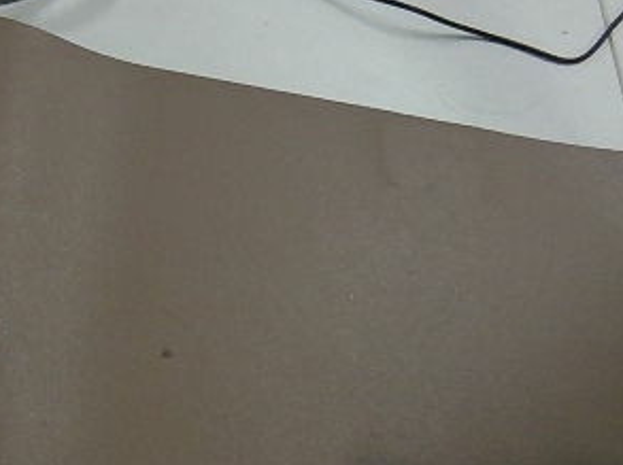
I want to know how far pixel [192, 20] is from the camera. 21.1 inches
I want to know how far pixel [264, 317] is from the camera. 13.0 inches
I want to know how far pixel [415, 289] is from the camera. 14.1 inches
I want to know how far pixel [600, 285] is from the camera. 15.2 inches
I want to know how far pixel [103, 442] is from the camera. 11.5 inches
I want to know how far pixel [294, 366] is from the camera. 12.8 inches
